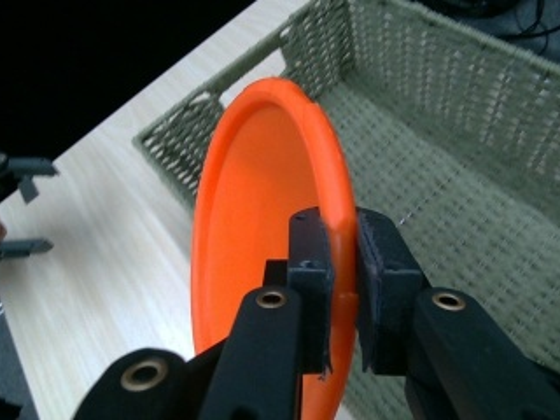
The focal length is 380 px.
**Which sits closer to the camera, pixel (452, 219) or pixel (139, 195), in this frame?**
Pixel (452, 219)

**Pixel (539, 135) or pixel (149, 321), farther from camera?**
Pixel (149, 321)

**Determine whether pixel (109, 324) is positioned at a distance of less than 710 mm from the camera. Reply YES or NO.**
YES

**depth from camera for pixel (457, 270)
[mm]**
323 mm

